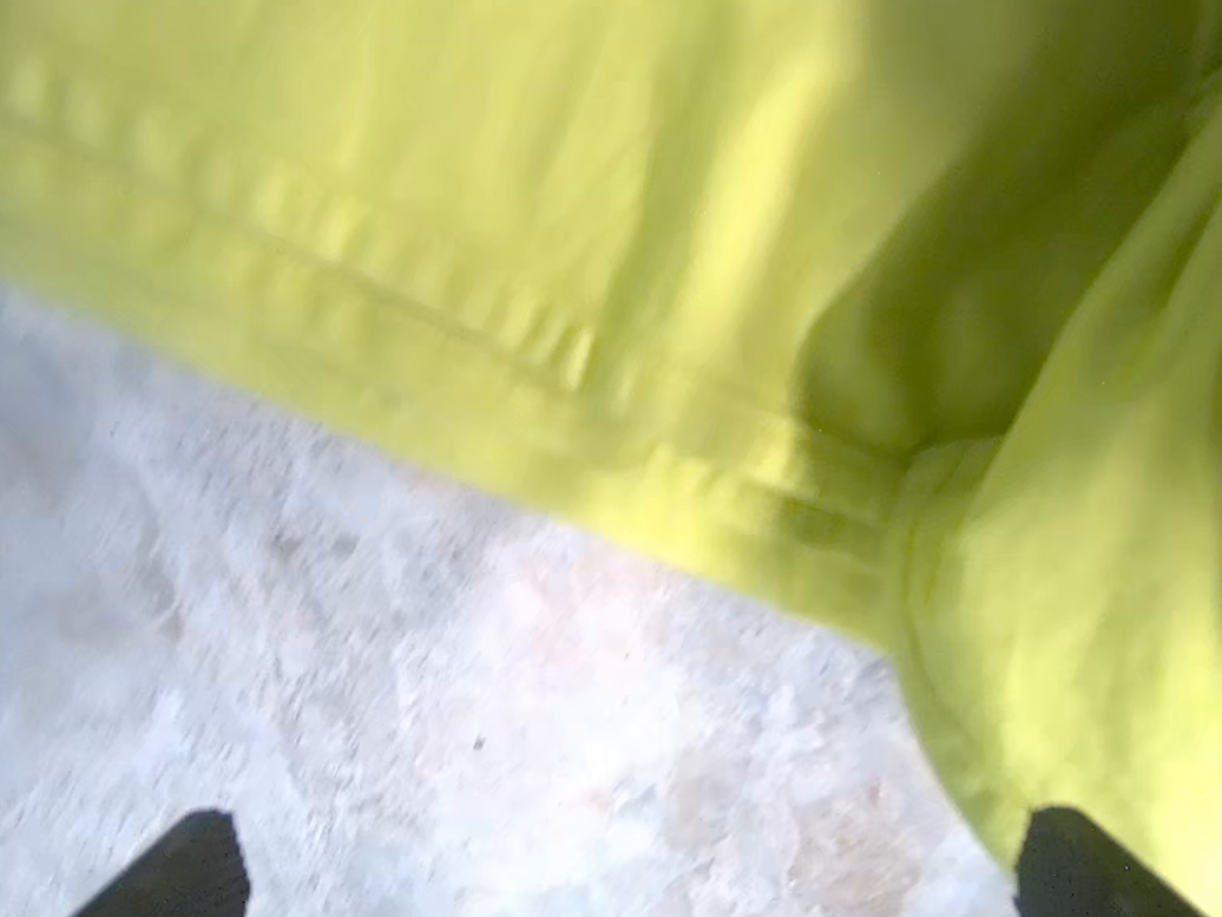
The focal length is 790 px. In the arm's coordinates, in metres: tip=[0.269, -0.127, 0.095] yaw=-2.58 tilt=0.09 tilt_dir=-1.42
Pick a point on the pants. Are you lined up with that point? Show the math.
Pants: pixel (491, 95)
Going straight down, the gripper lands at: (616, 487)
Offset right in the picture ≈ -0.021 m
Offset up in the picture ≈ 0.075 m
Picture right, in the arm's axes = (cos(yaw), sin(yaw)) = (cos(-2.58), sin(-2.58)) = (-0.846, -0.533)
Picture up, in the arm's axes = (-sin(yaw), cos(yaw)) = (0.533, -0.846)
Move = offset right × picture right + offset up × picture up = -0.021 × (-0.846, -0.533) + 0.075 × (0.533, -0.846) = (0.058, -0.052) m
Goal = tip + move = (0.269, -0.127) + (0.058, -0.052) = (0.327, -0.179) m
Distance to move = √(0.058² + (-0.052)²) = 0.078 m
Lined up (within 0.02 m)? 0.078 ≥ 0.02, so no
